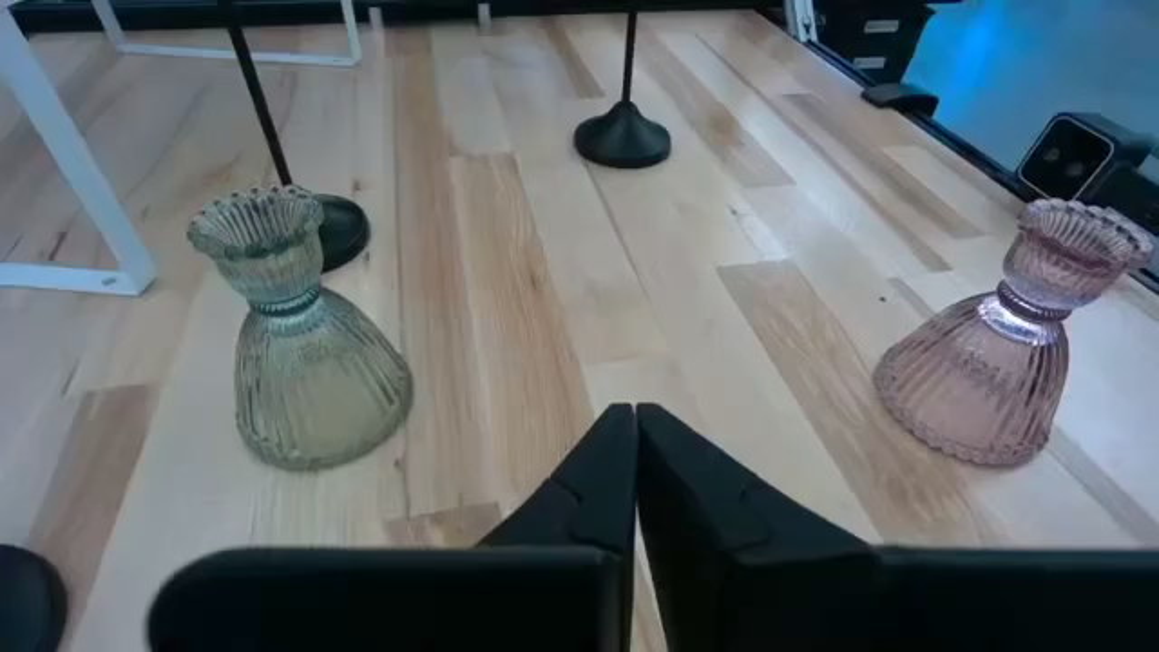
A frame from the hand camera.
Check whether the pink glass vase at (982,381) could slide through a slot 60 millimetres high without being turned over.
no
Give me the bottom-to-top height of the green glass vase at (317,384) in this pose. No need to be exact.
91 millimetres
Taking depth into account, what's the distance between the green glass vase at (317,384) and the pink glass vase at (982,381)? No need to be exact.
253 millimetres
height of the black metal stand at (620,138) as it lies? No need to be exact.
28 millimetres
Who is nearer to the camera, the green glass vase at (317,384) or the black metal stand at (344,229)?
the green glass vase
